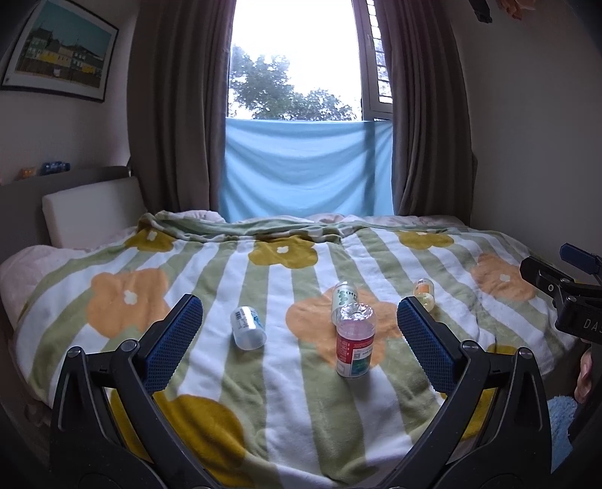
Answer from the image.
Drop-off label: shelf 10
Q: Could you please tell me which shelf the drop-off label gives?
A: Shelf 10
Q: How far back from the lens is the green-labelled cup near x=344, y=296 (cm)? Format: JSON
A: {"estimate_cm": 47.6}
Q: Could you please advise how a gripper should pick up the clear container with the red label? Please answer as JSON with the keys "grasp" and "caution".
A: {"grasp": "Please close the jaws gently around its sides and lift straight up.", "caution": "Please avoid squeezing hard, as the sides may give, and avoid knocking the container just behind it."}
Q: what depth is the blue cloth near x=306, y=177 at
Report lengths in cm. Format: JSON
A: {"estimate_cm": 135.7}
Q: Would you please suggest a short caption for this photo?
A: Small containers on a floral bedspread
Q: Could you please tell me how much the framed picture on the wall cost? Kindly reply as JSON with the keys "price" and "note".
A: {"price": null, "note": "I'm sorry, but the price can't be told from the photo."}
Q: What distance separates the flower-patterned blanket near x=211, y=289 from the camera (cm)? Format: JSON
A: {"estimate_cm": 58.9}
